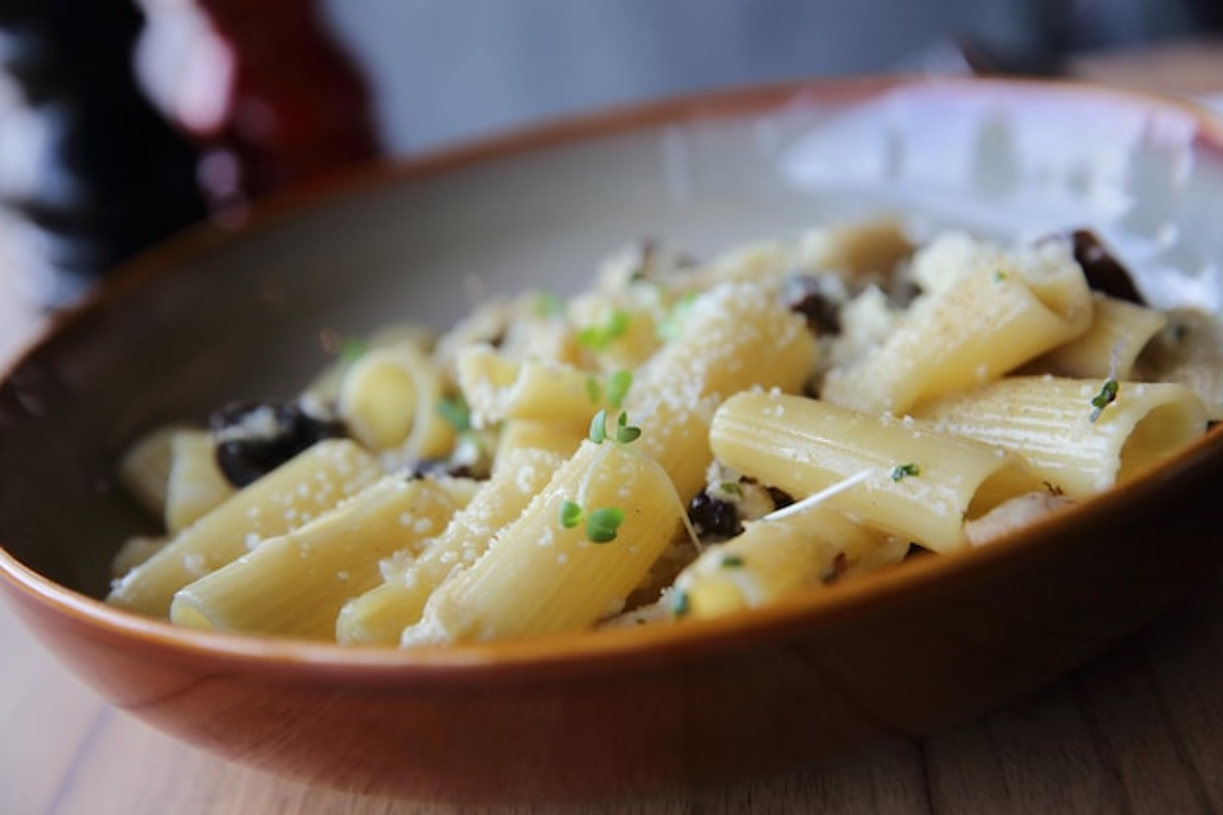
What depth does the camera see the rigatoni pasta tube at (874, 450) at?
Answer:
Close to 0.247 m.
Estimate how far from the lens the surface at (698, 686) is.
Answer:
The camera is 0.206 m from the surface at (698, 686).
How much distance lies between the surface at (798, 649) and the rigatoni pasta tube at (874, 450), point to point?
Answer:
Around 0.050 m, point to point.
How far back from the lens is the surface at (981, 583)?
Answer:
Approximately 0.206 m.
